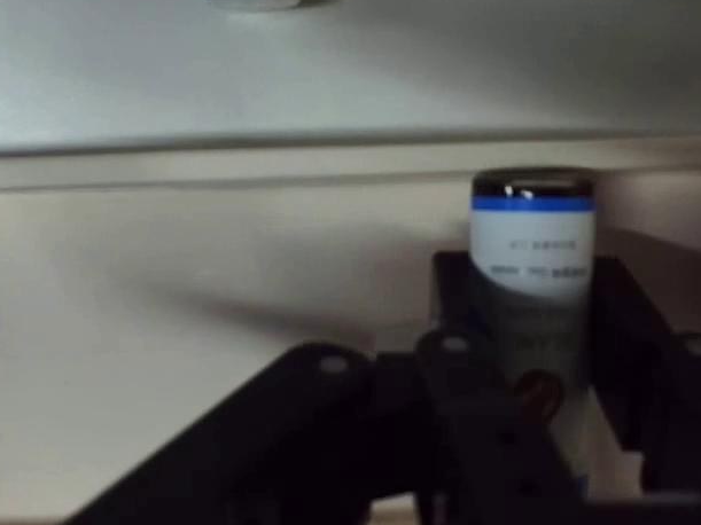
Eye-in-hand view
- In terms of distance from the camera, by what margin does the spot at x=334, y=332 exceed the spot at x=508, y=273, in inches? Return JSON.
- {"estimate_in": 1.3}
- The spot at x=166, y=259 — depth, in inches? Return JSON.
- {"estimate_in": 7.3}
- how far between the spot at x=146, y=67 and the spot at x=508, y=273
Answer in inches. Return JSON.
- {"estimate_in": 3.6}
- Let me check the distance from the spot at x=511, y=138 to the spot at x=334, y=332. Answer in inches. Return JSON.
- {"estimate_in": 2.3}
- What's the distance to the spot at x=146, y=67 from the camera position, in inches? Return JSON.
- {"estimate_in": 7.2}
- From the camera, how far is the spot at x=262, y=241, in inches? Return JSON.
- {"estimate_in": 7.3}
